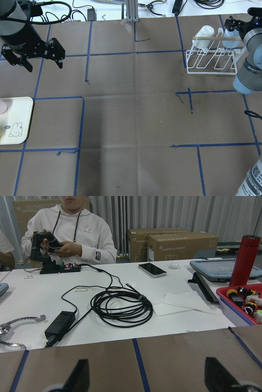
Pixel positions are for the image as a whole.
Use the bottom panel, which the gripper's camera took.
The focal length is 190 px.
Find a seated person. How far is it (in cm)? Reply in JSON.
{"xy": [69, 237], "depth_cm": 122.5}
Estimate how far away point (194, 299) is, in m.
0.735
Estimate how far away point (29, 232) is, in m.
1.275
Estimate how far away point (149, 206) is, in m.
3.055
